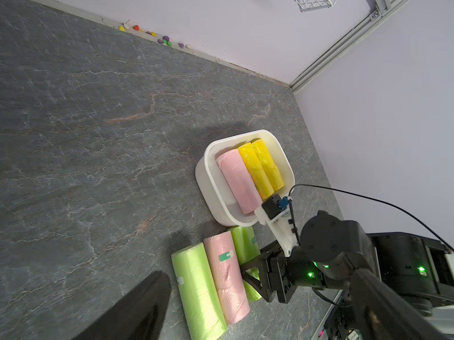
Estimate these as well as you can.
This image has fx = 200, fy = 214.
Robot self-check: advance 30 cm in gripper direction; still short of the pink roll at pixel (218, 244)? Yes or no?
No.
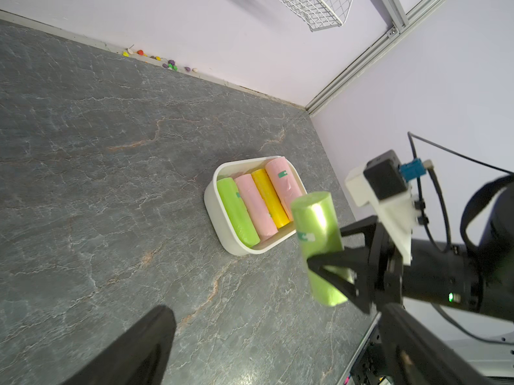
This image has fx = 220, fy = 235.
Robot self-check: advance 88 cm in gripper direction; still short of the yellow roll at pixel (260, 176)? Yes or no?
No.
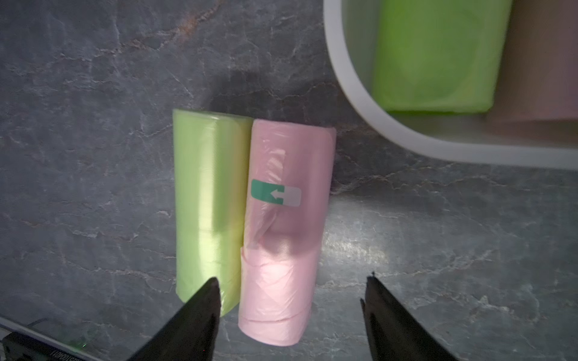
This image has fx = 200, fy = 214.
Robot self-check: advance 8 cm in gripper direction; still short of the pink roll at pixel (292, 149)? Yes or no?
No.
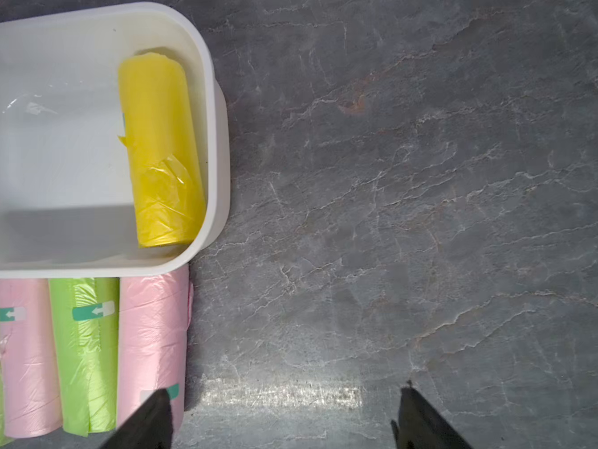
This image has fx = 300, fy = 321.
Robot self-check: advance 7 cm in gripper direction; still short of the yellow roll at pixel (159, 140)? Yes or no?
Yes.
